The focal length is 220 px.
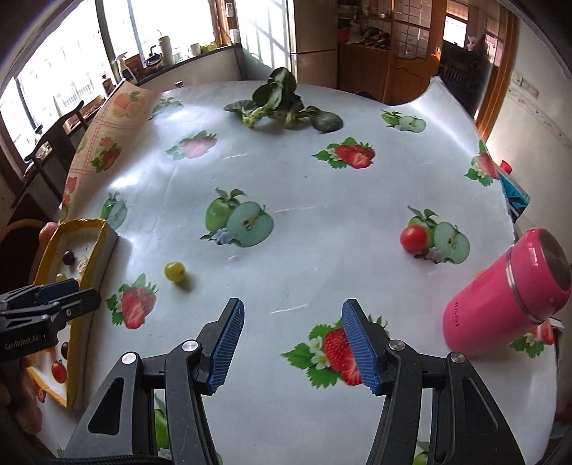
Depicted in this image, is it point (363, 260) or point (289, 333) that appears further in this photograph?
point (363, 260)

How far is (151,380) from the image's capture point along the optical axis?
0.060 meters

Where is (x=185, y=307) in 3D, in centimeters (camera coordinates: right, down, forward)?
(-11.6, 6.7, 21.4)

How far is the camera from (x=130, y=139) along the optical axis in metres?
0.349

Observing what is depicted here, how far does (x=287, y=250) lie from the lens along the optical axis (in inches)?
9.47

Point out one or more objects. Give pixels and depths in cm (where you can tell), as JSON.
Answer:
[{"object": "loose green grape", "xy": [174, 271], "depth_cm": 22.0}, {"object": "pink bottle", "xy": [508, 304]}, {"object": "red cherry tomato", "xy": [414, 239], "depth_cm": 20.8}, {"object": "shallow box", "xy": [79, 224]}, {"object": "blue carton", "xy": [515, 193]}]

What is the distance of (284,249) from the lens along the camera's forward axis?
0.793 ft

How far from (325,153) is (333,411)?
12.62 inches

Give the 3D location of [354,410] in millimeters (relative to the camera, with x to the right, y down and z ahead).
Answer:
(53, 140, 143)

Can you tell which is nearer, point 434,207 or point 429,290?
point 429,290

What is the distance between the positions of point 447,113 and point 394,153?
0.162m

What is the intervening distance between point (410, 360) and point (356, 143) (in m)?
0.326

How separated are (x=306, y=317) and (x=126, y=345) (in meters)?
0.218

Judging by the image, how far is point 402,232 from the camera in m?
0.223

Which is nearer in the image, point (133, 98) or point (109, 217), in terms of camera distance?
point (109, 217)

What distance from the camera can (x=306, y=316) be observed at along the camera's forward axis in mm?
199

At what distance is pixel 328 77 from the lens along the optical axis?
1.344 m

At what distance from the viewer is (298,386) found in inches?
6.38
